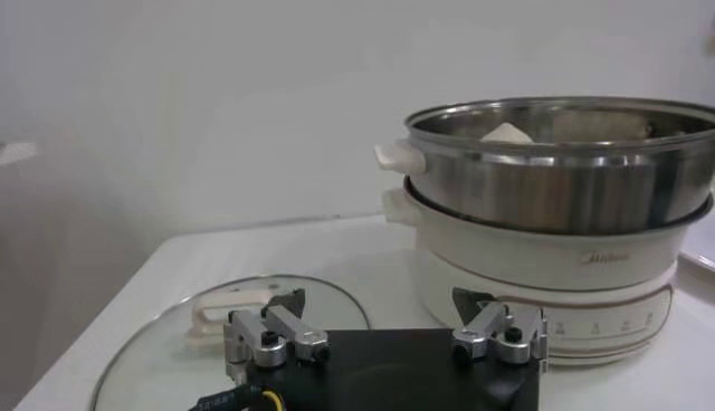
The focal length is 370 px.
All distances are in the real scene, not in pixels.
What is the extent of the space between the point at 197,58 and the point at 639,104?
2.073ft

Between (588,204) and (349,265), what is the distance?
348mm

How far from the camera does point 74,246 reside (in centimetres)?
69.5

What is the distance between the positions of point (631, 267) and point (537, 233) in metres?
0.087

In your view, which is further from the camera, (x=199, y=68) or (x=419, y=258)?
(x=199, y=68)

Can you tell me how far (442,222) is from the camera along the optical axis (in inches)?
13.82

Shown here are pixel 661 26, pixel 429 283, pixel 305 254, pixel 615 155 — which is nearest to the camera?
pixel 615 155

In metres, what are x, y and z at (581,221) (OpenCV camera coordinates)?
(0.170, 0.010, 0.280)

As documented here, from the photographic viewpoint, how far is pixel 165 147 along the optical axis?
0.647 meters

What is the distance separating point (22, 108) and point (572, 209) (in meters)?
0.810

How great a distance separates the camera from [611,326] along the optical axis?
0.317 meters

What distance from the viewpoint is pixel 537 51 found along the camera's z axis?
644 mm

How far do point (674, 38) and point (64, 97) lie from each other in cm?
106.7

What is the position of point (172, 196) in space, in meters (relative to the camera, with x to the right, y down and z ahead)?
(-0.350, -0.024, 0.679)

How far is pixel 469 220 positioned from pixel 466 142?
0.069 meters

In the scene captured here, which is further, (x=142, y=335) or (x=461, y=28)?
(x=461, y=28)

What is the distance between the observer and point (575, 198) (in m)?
0.275

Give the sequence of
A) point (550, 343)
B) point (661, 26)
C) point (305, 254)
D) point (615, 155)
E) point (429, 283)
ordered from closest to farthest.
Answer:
point (615, 155) < point (550, 343) < point (429, 283) < point (305, 254) < point (661, 26)

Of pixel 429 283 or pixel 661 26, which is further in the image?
pixel 661 26

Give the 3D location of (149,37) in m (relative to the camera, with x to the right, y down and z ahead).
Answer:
(-0.340, -0.275, 0.582)

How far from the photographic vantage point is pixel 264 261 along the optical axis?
0.581 metres

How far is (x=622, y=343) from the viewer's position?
0.326 meters

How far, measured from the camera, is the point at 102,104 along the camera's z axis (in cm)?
61.2
